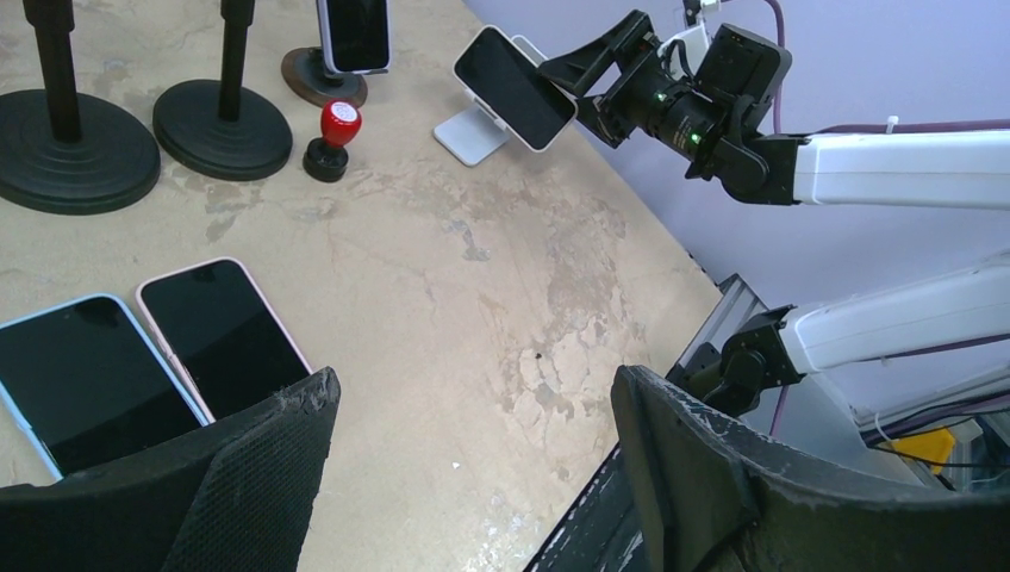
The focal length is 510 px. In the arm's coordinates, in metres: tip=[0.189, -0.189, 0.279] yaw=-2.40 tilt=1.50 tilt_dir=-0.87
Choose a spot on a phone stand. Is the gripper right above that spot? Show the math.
Phone stand: pixel (79, 149)
Where the gripper would land: (302, 547)
Gap right in the picture ≈ -0.224 m
Gap up in the picture ≈ 0.242 m
Picture right, in the arm's axes = (cos(yaw), sin(yaw)) = (cos(-2.40), sin(-2.40)) = (-0.737, -0.675)
Picture up, in the arm's axes = (-sin(yaw), cos(yaw)) = (0.675, -0.737)
Move = gap right · picture right + gap up · picture up = -0.224 · (-0.737, -0.675) + 0.242 · (0.675, -0.737) = (0.328, -0.027) m
New position = tip + move = (0.189, -0.189) + (0.328, -0.027) = (0.517, -0.216) m
Distance to move = √(0.328² + (-0.027)²) = 0.329 m
Lined up (within 0.02 m)? 0.329 ≥ 0.02, so no
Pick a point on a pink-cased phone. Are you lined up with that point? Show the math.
Pink-cased phone: pixel (222, 259)
Where the gripper would land: (302, 547)
Gap right in the picture ≈ -0.110 m
Gap up in the picture ≈ 0.191 m
Picture right, in the arm's axes = (cos(yaw), sin(yaw)) = (cos(-2.40), sin(-2.40)) = (-0.737, -0.675)
Picture up, in the arm's axes = (-sin(yaw), cos(yaw)) = (0.675, -0.737)
Move = gap right · picture right + gap up · picture up = -0.110 · (-0.737, -0.675) + 0.191 · (0.675, -0.737) = (0.210, -0.067) m
New position = tip + move = (0.189, -0.189) + (0.210, -0.067) = (0.399, -0.256) m
Distance to move = √(0.210² + (-0.067)²) = 0.220 m
Lined up (within 0.02 m)? 0.220 ≥ 0.02, so no
